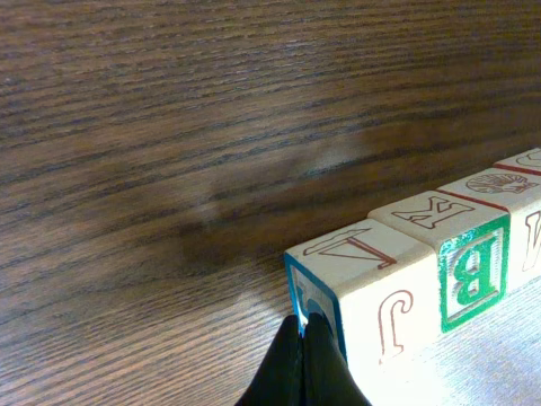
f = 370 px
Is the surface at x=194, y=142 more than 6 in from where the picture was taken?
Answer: no
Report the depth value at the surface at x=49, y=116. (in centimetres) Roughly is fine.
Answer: It's 8 cm away.
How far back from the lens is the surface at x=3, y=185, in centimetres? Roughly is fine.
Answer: Roughly 8 cm from the viewpoint.
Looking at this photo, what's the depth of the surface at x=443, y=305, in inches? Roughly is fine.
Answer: Approximately 4 in.
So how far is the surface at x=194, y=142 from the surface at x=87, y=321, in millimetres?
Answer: Estimated: 50 mm.
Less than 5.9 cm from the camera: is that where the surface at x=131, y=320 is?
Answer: no
